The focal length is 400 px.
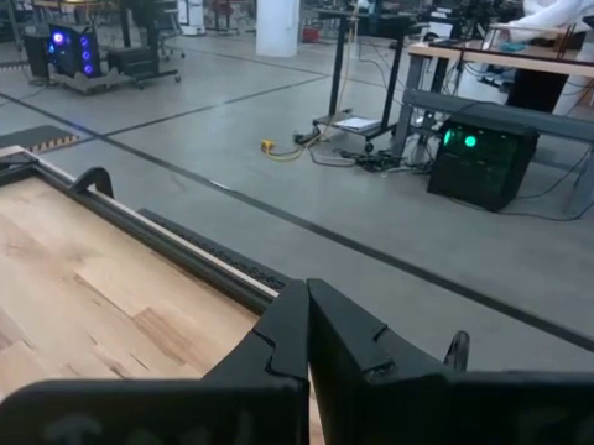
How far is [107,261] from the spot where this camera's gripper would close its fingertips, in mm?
464

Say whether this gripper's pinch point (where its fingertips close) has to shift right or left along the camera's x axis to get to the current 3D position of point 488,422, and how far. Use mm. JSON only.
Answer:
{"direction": "right", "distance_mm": 16}

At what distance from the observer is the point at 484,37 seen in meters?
2.778

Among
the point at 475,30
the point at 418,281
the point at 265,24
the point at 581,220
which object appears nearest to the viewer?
the point at 418,281

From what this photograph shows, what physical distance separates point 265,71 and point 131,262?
523.7cm

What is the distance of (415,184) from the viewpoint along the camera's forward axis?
2802mm

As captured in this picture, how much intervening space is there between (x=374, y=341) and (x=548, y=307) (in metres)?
2.093

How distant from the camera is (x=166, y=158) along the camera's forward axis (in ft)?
9.363

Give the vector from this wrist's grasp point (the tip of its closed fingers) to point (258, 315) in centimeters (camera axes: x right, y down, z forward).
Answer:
(-4.6, 8.5, 33.6)

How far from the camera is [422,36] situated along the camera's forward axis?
9.779 ft

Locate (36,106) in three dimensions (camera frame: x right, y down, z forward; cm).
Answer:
(-251.8, -112.1, 365.8)

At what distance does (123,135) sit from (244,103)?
1.401 m

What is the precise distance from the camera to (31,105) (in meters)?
3.684

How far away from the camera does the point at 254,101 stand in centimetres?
421.2

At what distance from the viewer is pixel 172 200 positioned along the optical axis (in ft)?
7.722

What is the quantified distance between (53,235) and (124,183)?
6.949 ft

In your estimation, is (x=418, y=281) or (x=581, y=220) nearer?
(x=418, y=281)

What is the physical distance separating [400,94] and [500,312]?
8.037 ft

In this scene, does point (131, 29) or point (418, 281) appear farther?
point (131, 29)

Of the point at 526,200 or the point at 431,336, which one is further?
the point at 526,200

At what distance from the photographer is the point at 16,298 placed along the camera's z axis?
1.409 ft

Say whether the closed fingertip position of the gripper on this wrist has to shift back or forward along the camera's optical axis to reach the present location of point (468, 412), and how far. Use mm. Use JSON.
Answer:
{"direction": "back", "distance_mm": 73}

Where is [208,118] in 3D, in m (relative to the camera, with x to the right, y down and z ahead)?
(-0.832, -0.977, 3.695)

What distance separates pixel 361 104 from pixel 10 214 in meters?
3.754

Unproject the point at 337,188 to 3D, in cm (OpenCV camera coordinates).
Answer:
(25.6, -22.3, 266.9)

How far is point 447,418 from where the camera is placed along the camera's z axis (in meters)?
0.039

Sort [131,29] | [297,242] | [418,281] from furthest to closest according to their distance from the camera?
[131,29], [297,242], [418,281]
